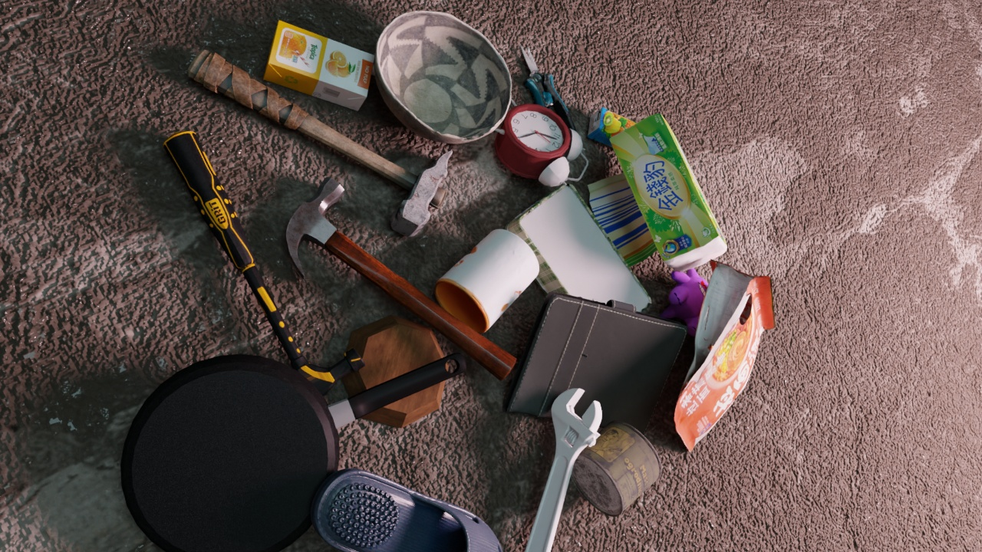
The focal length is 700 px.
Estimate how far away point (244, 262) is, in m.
0.73
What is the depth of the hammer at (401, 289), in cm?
79.7
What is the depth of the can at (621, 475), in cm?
86.0
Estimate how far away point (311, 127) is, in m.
0.80
